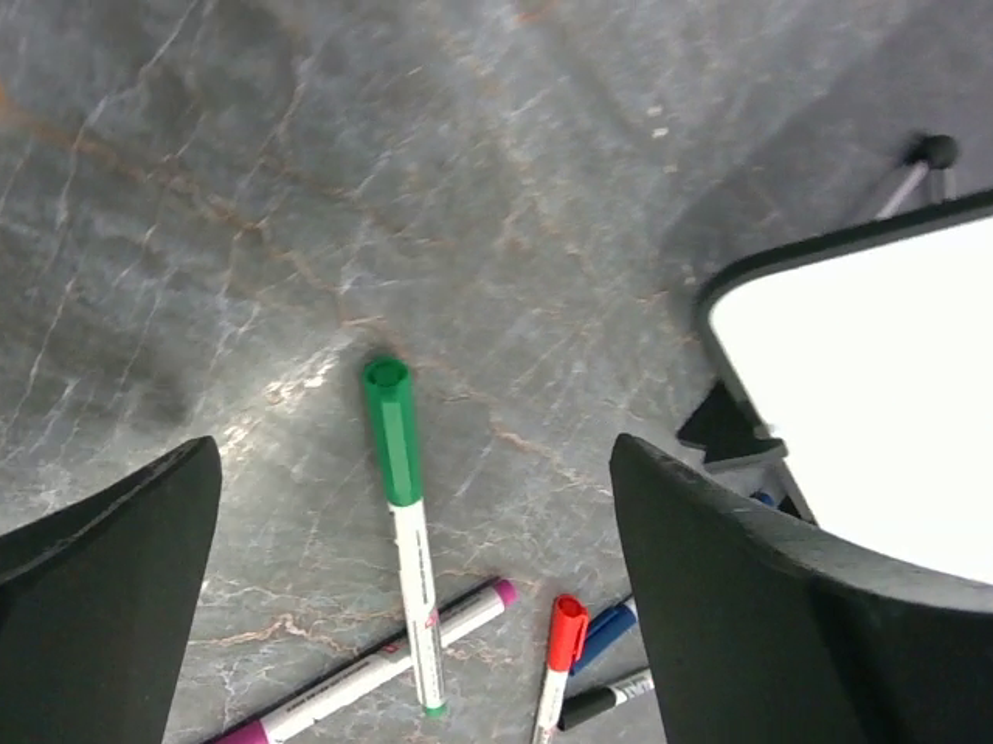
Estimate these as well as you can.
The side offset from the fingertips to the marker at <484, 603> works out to 2.4 centimetres right.
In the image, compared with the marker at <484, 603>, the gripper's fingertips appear higher.
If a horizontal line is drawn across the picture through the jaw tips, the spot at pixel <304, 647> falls below it.
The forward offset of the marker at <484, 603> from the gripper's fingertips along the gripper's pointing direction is 1.1 centimetres.
